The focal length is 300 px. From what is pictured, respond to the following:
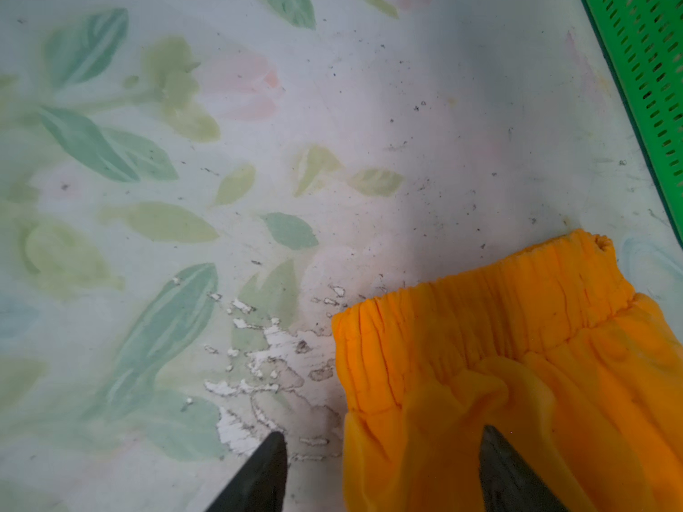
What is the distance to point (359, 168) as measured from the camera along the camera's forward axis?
0.169 meters

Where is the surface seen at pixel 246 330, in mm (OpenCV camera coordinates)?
(-41, 31, 140)

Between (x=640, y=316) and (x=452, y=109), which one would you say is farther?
(x=452, y=109)

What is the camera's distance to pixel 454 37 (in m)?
0.205

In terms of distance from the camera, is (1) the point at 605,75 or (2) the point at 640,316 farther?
(1) the point at 605,75

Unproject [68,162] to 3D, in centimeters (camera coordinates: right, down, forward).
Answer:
(-11.3, -3.6, 14.6)

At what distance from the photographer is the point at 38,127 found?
0.482 feet

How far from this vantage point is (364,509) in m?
0.118

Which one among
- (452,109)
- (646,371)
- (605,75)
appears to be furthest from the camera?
(605,75)

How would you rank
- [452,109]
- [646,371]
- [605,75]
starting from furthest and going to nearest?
[605,75] → [452,109] → [646,371]

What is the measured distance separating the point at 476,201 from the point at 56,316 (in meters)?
0.203

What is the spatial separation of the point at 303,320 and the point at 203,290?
4.5cm

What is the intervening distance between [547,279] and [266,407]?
150mm

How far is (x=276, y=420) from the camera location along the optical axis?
13.3 cm

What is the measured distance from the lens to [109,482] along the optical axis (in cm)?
12.1

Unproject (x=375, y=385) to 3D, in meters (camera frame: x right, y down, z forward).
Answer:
(0.015, 0.053, 0.131)

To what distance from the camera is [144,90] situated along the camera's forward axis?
0.159 m

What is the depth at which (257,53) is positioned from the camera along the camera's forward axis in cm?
17.5

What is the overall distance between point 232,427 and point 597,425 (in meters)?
0.165

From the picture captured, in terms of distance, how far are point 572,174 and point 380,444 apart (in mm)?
207

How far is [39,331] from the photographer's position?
0.424 feet

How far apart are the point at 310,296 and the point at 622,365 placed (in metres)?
0.158
